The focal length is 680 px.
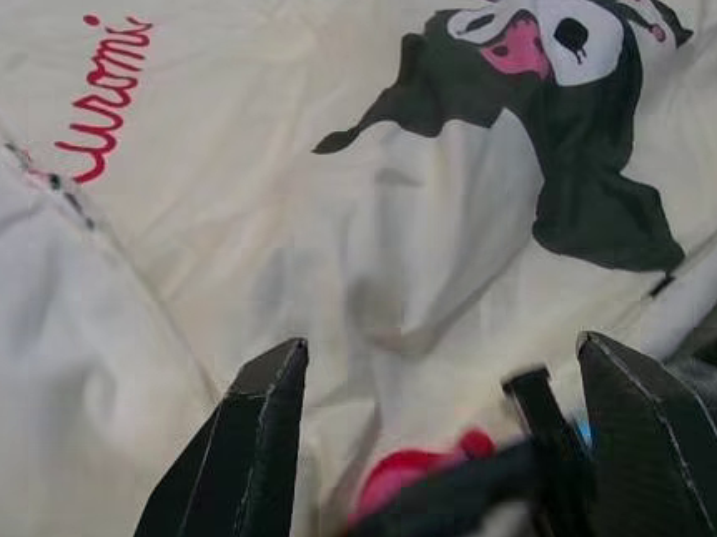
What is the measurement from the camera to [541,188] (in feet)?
0.935

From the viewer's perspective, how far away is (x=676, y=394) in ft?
0.280

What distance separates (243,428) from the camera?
0.083 m

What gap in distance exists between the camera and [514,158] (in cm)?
27.9

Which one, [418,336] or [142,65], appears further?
[142,65]

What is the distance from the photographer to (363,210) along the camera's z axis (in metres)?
0.255

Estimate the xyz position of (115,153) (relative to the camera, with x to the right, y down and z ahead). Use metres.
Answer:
(-0.094, -0.044, 0.261)

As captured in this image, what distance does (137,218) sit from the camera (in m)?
0.241

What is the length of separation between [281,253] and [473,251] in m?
0.082

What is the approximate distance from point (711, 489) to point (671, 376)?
0.022 m

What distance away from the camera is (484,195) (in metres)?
0.273

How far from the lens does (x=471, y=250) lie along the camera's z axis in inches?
10.70

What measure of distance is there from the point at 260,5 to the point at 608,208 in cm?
19.6

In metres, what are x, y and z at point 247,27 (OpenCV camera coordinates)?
(-0.054, -0.118, 0.329)

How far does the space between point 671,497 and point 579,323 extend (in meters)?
0.218

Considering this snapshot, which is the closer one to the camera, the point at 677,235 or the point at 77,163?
the point at 77,163

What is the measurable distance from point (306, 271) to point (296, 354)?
0.125 meters

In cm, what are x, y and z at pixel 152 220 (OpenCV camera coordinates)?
(-7.4, -1.7, 24.1)

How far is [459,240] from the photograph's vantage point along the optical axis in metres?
0.269

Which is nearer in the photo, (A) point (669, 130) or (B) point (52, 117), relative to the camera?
(B) point (52, 117)

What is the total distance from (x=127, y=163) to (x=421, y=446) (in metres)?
0.152
